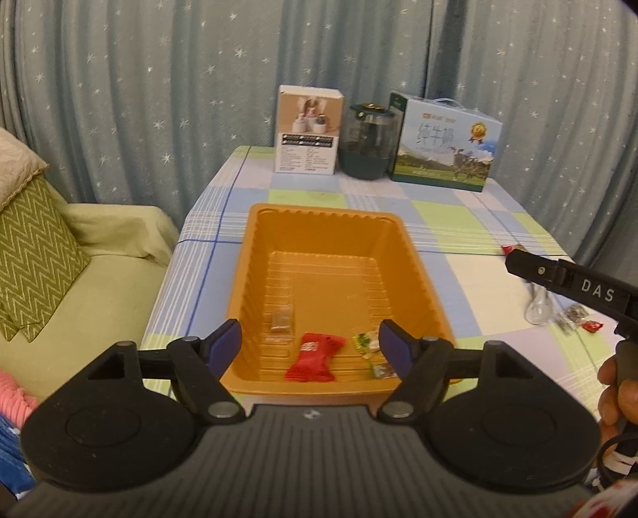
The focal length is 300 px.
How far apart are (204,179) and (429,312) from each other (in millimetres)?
819

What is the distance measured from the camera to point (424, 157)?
0.641 meters

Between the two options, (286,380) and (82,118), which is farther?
(82,118)

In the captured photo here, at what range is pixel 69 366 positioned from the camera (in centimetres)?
51.6

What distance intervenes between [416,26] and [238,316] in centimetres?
77.6

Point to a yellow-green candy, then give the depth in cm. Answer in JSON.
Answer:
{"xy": [369, 342], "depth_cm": 31.0}

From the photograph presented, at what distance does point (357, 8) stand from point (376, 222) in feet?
2.230

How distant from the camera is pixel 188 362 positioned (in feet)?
0.266

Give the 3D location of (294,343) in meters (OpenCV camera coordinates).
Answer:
(-0.018, 0.099, 0.312)

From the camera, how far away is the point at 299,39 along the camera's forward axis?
0.643m

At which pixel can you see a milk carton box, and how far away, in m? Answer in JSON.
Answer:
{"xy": [442, 147], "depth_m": 0.626}

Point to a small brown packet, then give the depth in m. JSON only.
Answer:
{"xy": [279, 322], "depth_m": 0.322}

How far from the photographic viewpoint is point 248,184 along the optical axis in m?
0.589

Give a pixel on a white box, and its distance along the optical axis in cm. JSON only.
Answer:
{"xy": [309, 135], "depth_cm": 60.0}

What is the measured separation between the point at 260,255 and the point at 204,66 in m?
0.641

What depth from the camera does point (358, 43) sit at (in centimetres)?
69.9

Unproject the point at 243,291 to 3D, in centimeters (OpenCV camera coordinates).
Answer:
(-6.6, 3.7, 28.0)

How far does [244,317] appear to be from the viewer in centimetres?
26.9

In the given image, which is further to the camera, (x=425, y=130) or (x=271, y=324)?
(x=425, y=130)

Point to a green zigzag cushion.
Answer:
(32,255)

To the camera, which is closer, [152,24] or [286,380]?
[286,380]

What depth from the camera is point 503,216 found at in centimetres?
60.5

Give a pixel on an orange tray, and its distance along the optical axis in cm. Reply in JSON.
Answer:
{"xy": [331, 227], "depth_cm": 41.8}
